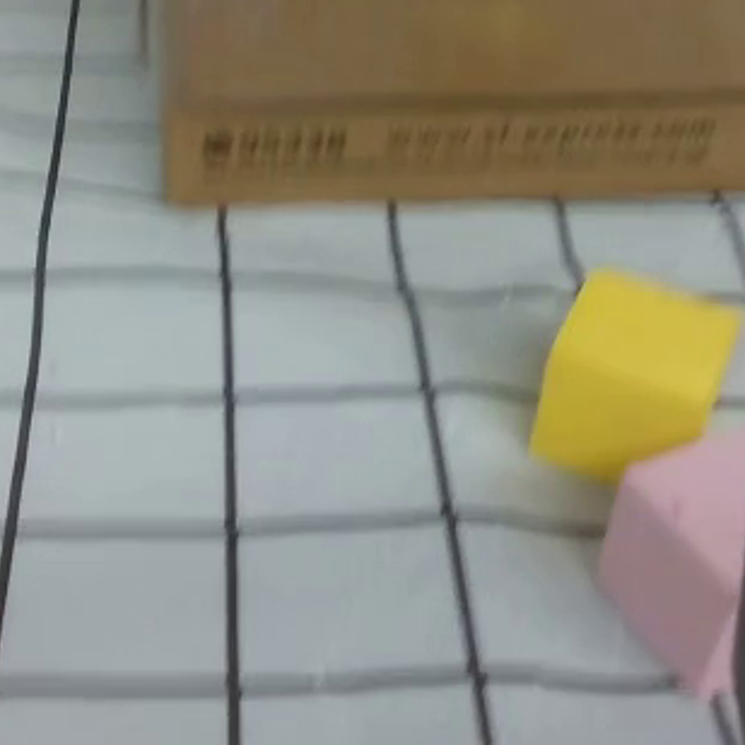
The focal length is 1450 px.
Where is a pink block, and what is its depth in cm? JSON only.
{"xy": [695, 538], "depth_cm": 28.1}
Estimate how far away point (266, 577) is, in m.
0.31
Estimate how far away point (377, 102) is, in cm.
39.0
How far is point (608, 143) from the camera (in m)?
0.41
